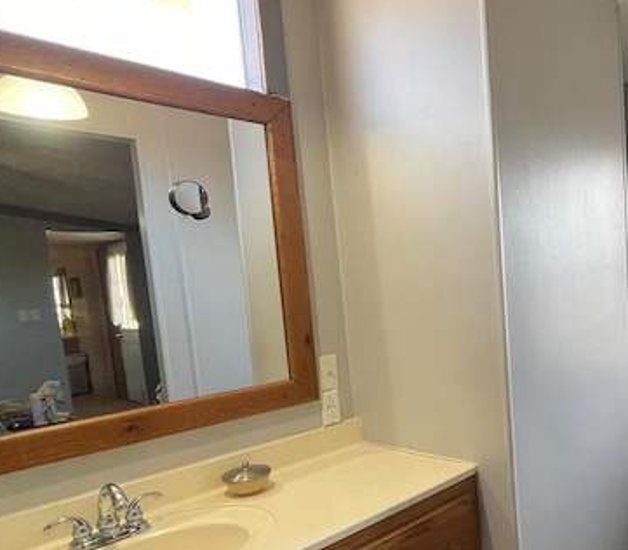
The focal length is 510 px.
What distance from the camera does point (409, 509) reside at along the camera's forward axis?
1273mm

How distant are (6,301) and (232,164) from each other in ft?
2.32

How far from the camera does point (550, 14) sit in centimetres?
161

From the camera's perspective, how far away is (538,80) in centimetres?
154

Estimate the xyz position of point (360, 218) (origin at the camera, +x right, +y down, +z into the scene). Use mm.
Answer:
(173, -182, 1748)

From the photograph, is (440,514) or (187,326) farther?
(187,326)

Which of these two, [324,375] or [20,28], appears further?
[324,375]

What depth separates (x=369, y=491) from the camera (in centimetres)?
134

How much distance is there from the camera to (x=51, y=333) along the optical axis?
4.45 ft

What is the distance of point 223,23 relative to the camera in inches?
69.2

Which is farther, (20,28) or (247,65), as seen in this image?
(247,65)

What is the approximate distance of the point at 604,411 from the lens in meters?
1.72

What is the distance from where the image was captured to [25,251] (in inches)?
53.3

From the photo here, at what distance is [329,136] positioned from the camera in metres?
1.85

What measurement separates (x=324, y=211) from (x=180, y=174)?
47 centimetres

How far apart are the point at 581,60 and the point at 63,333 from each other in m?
1.81

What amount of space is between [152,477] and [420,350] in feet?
2.74

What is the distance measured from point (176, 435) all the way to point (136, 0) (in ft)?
3.56

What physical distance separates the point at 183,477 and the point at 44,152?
891 mm

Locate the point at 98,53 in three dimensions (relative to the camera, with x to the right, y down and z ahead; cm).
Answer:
(-51, -54, 147)

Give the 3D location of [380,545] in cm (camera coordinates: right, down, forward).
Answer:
(17, 67, 120)
